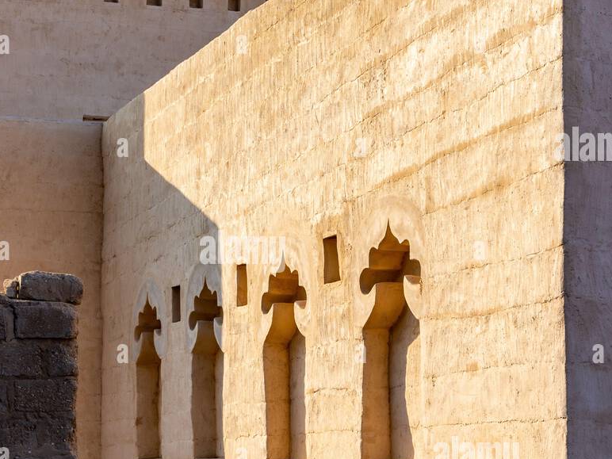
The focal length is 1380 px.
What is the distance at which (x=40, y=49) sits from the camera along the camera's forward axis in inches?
663

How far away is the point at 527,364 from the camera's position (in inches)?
284

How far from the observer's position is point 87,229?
15107 mm

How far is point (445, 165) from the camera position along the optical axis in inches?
321

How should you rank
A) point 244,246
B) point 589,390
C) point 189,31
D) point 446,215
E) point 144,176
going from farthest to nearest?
point 189,31 → point 144,176 → point 244,246 → point 446,215 → point 589,390

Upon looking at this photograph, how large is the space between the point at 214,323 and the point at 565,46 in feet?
17.9

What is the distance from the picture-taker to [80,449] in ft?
47.3

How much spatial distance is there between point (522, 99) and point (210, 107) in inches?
197

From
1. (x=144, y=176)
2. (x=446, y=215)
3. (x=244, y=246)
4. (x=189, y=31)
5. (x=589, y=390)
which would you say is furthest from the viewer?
(x=189, y=31)

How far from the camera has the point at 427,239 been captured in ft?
27.4

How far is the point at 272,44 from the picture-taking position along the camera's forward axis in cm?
1081

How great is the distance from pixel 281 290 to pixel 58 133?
5465mm

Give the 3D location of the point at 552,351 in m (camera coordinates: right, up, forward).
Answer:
(1.24, -0.62, 7.00)

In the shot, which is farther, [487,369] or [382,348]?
[382,348]

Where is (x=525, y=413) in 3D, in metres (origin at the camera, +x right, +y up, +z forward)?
(1.14, -0.96, 7.20)

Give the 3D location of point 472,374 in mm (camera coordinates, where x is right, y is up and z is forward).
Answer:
(937, -815, 7766)

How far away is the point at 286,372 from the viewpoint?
35.1ft

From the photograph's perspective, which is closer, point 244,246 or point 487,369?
point 487,369

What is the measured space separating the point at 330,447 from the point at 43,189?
256 inches

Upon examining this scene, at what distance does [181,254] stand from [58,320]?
6289 millimetres

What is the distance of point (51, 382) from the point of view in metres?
6.22

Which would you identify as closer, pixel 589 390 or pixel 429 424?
pixel 589 390

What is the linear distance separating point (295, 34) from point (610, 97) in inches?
148
